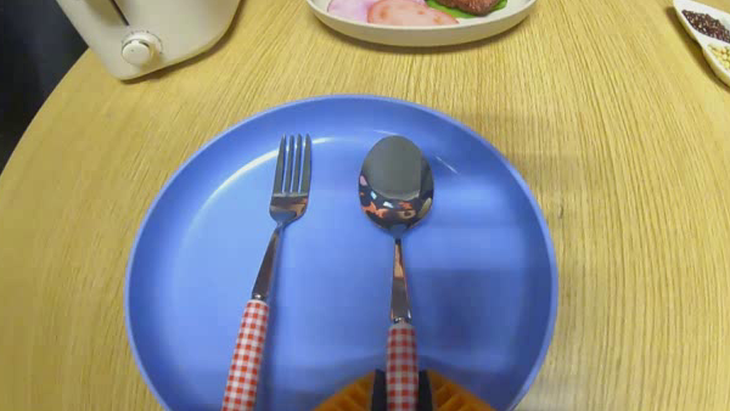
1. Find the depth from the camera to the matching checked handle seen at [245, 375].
Around 5.7 in.
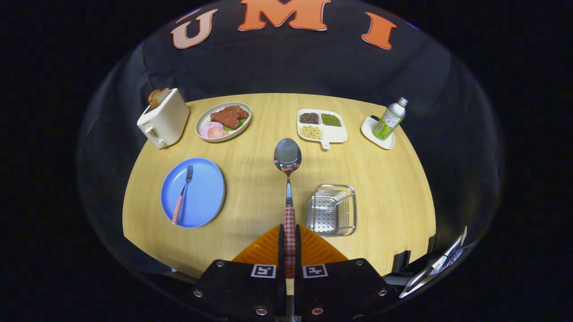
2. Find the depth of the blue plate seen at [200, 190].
Around 12.5 in.
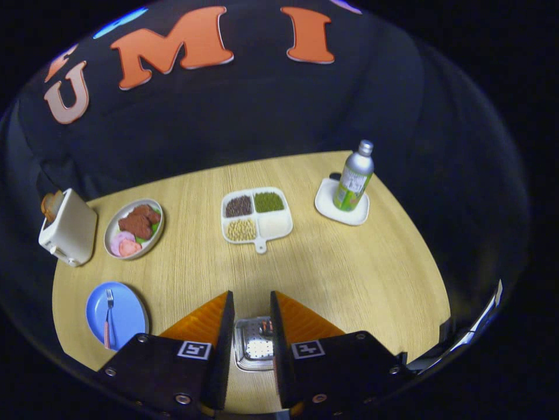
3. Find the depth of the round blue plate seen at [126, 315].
Around 9.4 in.
